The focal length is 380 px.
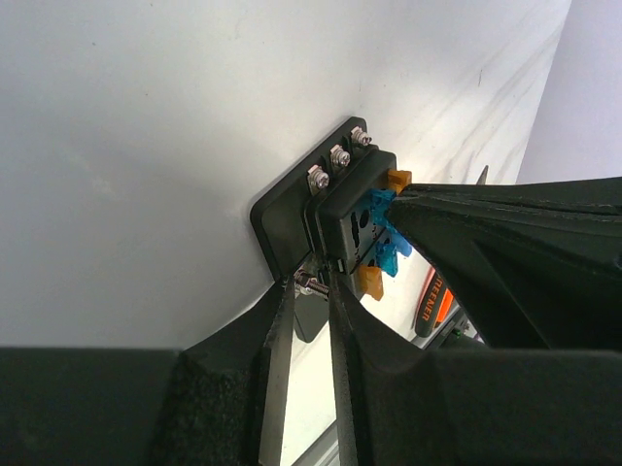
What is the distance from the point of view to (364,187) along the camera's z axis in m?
0.147

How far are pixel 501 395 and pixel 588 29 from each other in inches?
26.97

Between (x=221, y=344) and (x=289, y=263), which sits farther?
(x=289, y=263)

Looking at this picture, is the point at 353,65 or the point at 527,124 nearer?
the point at 353,65

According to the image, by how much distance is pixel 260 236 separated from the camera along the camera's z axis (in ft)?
0.441

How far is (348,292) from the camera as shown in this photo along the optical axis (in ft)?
0.421

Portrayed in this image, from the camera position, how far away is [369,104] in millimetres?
171

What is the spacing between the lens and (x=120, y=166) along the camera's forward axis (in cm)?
8.9

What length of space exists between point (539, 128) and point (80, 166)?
2.193 ft

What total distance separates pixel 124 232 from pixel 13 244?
0.92 inches

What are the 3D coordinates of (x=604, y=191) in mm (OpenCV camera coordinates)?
(81, -12, 104)

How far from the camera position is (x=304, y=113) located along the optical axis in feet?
0.449

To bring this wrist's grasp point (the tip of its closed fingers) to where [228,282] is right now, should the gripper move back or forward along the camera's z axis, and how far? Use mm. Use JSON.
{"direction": "back", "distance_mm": 18}

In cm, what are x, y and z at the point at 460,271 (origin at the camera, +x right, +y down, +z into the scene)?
(5.2, 1.3, 13.3)

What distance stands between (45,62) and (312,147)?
0.090m

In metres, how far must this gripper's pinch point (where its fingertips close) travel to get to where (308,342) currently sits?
0.046

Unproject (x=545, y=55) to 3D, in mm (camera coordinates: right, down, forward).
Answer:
(301, -230, 483)

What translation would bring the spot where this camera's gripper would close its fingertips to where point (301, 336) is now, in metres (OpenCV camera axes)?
(0.002, 0.029, 0.027)

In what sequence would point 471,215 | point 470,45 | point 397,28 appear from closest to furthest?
point 471,215 < point 397,28 < point 470,45

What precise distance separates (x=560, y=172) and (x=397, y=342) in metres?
0.651

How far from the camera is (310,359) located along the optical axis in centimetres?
20.3

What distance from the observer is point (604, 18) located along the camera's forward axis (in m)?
0.515

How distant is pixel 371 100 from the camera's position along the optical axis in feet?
0.561

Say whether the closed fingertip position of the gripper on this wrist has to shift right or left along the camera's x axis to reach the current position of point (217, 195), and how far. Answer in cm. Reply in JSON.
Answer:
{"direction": "left", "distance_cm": 2.2}

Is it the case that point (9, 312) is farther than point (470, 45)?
No

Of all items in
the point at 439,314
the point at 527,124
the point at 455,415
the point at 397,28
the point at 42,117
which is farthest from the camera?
the point at 527,124

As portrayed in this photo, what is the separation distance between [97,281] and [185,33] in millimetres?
65
